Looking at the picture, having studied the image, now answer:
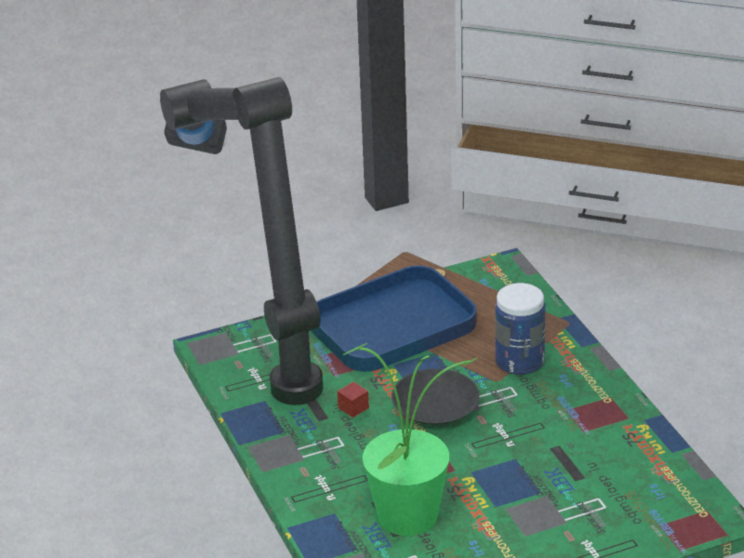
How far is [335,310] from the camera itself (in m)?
3.589

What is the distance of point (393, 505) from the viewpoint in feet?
10.052

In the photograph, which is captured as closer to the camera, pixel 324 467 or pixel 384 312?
pixel 324 467

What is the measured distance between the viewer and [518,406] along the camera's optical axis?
3356 mm

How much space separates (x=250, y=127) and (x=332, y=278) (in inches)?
75.20

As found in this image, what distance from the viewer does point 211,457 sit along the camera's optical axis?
177.08 inches

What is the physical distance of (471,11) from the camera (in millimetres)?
4911

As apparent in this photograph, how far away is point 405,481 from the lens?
3033mm

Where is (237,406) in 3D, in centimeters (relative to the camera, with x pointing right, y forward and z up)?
(-22.1, 338.0, -21.0)

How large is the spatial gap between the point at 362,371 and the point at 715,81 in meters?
1.709

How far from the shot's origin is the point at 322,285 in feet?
16.482

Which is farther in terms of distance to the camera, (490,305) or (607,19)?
(607,19)

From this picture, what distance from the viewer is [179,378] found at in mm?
4732

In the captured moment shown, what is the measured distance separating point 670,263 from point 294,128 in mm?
1178

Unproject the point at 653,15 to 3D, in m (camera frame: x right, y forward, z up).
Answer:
(0.652, 4.767, 0.611)

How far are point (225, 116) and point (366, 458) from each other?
1.893ft

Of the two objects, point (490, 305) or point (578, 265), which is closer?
point (490, 305)
